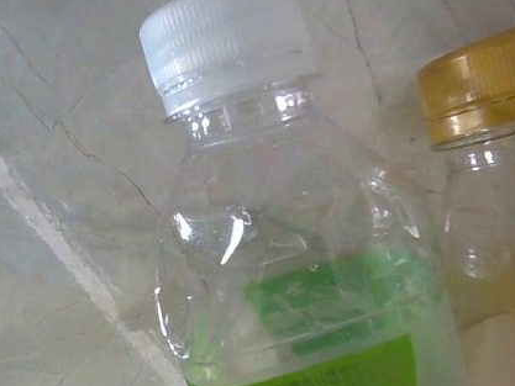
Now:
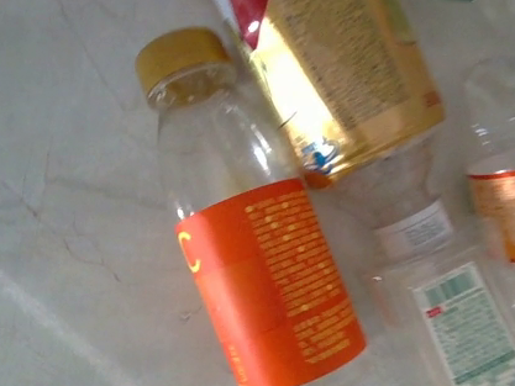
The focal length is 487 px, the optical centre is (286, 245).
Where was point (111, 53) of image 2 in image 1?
out of view
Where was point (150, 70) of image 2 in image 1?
out of view
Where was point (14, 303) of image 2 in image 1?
out of view
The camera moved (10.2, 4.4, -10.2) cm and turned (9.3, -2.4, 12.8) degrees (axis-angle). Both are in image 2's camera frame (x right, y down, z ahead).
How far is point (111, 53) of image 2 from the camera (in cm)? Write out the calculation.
Same point in image 1: out of view, so can't triangulate
Depth: about 23.1 cm
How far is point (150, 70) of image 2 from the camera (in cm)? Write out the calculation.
Same point in image 1: out of view, so can't triangulate
Depth: about 19.5 cm
